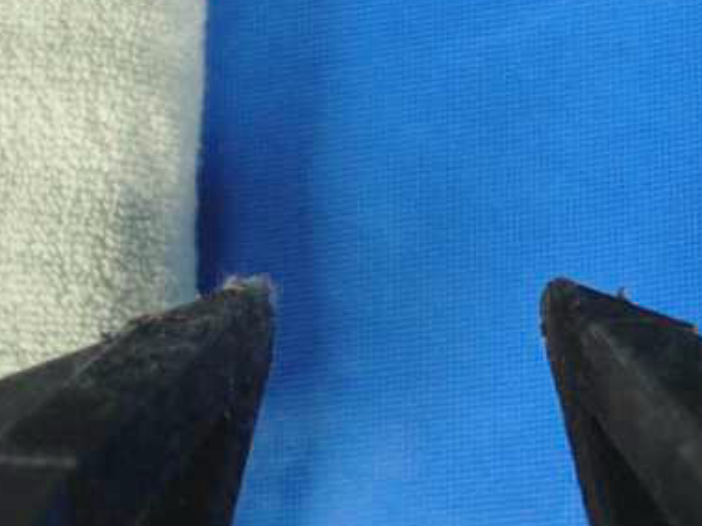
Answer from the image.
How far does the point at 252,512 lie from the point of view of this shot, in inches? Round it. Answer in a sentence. Seen from the camera, the point at 252,512 lies at a depth of 10 inches.
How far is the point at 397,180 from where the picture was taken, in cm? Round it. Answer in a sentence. Relative to the camera, the point at 397,180 sits at a depth of 26 centimeters.
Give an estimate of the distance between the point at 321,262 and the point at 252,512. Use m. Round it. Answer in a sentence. The distance from the point at 321,262 to the point at 252,512 is 0.05 meters.
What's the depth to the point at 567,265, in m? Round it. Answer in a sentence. The point at 567,265 is at a depth of 0.25 meters.
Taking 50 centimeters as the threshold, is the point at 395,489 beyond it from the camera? no
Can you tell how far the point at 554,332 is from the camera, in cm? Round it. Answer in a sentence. The distance between the lens and the point at 554,332 is 15 centimeters.
